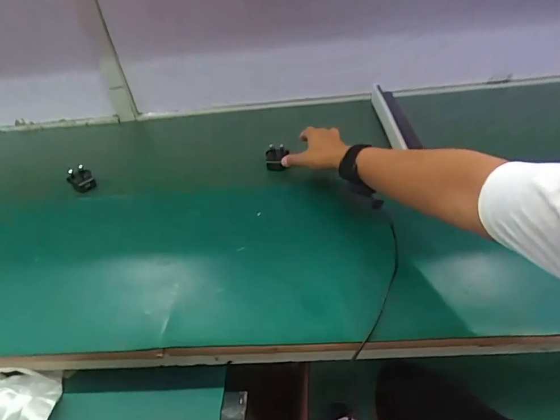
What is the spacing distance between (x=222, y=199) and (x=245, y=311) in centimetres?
20.6

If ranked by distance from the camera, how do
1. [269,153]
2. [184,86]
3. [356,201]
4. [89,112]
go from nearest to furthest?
1. [356,201]
2. [269,153]
3. [89,112]
4. [184,86]

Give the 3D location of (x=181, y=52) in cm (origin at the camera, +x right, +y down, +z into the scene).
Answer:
(-25.8, -41.2, 100.3)

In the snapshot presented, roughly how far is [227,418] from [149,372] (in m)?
0.125

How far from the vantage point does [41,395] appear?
0.493 m

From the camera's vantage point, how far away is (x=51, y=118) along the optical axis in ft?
3.559

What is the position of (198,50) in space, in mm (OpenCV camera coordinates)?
(-202, -397, 955)

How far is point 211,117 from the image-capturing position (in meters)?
1.026

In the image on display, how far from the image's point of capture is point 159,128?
1.044m

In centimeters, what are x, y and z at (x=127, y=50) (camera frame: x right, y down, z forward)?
(-43.5, -45.5, 109.4)

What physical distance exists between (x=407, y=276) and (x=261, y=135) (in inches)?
26.14

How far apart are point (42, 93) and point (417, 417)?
3.666 feet

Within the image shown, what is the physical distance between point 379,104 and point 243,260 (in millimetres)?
620

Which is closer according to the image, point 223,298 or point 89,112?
point 223,298

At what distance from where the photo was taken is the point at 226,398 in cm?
48.6

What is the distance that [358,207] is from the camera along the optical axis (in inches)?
24.01

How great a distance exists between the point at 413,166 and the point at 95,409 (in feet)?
1.703

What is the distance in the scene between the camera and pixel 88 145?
1.076m

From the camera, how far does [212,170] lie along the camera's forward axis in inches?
44.34

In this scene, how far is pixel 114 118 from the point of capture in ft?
3.432

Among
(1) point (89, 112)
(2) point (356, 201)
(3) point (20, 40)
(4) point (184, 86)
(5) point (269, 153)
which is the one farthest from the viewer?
(4) point (184, 86)

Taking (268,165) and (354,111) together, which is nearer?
(268,165)
